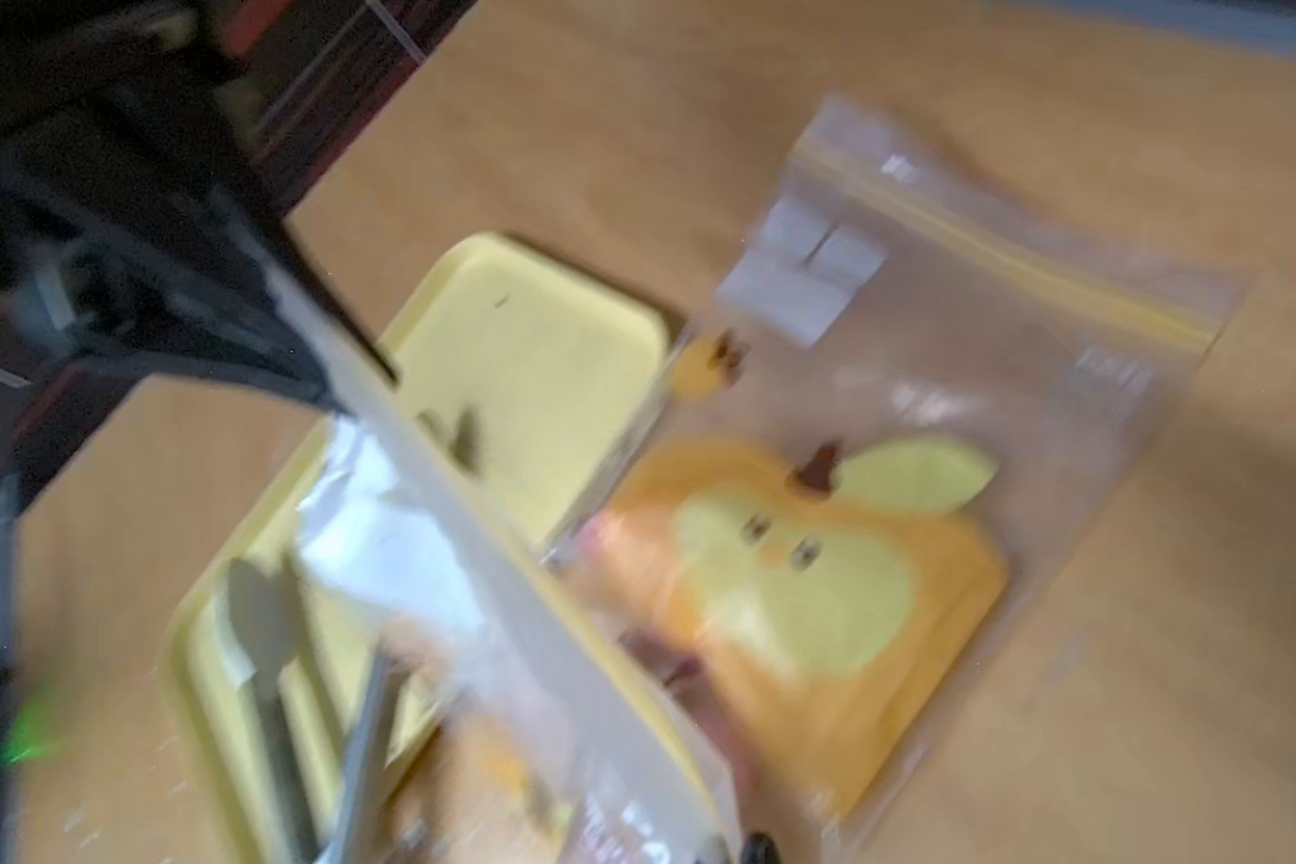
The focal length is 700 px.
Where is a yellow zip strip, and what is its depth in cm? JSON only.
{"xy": [1128, 311], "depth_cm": 24.5}
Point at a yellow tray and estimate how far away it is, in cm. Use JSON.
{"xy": [533, 354], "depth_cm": 38.3}
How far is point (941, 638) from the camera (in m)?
0.218
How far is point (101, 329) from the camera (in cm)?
15.4
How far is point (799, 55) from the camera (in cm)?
38.4
